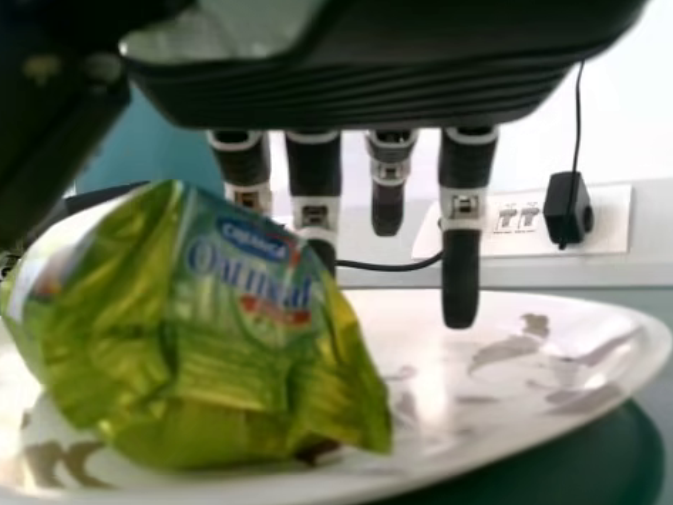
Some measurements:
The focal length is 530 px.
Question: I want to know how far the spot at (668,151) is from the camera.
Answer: 46.3 centimeters

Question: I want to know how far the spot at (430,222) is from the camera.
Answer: 57.0 centimeters

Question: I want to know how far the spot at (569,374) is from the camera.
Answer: 13.5 centimeters

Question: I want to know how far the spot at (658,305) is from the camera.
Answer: 30.1 centimeters

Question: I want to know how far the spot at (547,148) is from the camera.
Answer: 54.4 centimeters

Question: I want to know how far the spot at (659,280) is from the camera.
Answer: 39.0 centimeters

